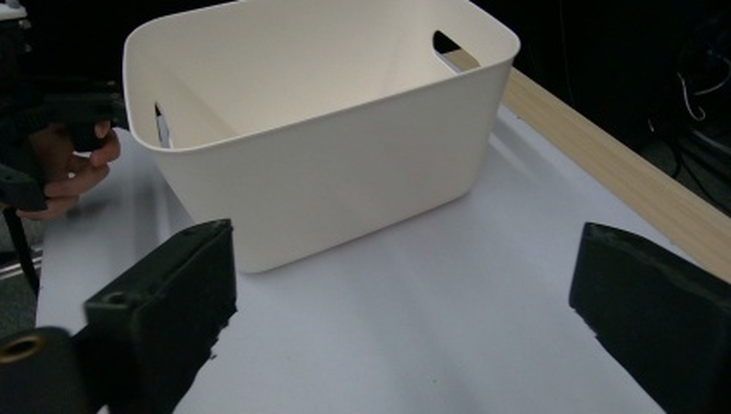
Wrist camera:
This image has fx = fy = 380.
[request] Depth of the bin at [345, 163] from the viewer (inches)? Roughly is fine.
[reply] The bin at [345, 163] sits about 10 inches away.
[request] Depth reading at pixel [374, 216] (inches)? Roughly is fine.
[reply] 12 inches from the camera.
[request] Find the real distance, not the image one, between pixel [52, 244] and the bin at [345, 163]. (in inches) Roughly is fine.
[reply] Just about 13 inches.
[request] How far does the camera sit from pixel [556, 209] (inches)? Roughly is fine.
[reply] It's 13 inches away.
